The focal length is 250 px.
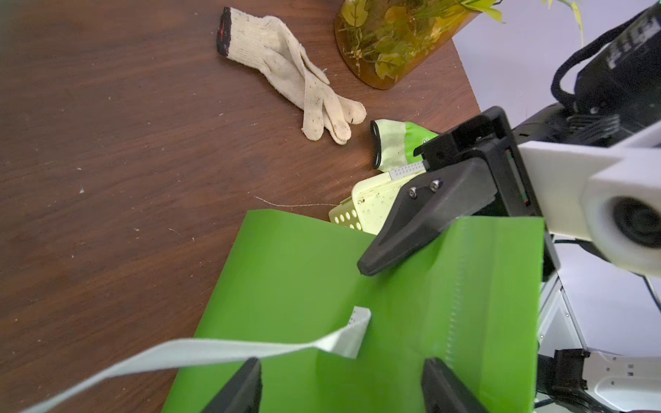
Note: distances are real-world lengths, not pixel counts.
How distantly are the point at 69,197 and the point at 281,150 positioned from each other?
0.687 ft

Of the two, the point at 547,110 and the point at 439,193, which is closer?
the point at 439,193

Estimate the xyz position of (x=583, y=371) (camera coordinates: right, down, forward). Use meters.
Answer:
(0.409, 0.249, 0.369)

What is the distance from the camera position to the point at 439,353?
85 mm

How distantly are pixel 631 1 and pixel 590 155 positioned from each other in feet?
1.921

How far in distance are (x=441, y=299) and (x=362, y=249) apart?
0.209 ft

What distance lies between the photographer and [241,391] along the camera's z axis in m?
0.071

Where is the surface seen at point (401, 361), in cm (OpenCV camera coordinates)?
(2.9, 6.0, 9.8)

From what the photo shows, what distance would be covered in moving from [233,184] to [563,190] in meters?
0.295

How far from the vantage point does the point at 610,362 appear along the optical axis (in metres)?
0.346

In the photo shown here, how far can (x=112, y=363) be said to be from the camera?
0.731 ft

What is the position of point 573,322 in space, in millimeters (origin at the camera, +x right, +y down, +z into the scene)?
(656, 291, 626)

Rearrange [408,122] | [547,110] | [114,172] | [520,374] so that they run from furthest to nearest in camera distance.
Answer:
[408,122] → [114,172] → [547,110] → [520,374]

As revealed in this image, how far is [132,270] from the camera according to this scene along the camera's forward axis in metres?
0.243

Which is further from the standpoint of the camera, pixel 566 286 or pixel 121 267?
pixel 566 286

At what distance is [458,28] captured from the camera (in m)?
0.343

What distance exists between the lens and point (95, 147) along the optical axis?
251 mm

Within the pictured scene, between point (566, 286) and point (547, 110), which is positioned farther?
point (566, 286)

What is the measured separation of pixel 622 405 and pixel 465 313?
49.1cm

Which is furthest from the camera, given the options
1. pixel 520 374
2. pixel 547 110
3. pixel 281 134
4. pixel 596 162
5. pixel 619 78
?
pixel 281 134

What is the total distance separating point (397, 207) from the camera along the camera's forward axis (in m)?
0.149

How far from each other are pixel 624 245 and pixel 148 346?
1.125 feet

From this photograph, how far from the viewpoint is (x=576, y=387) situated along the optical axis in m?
0.365
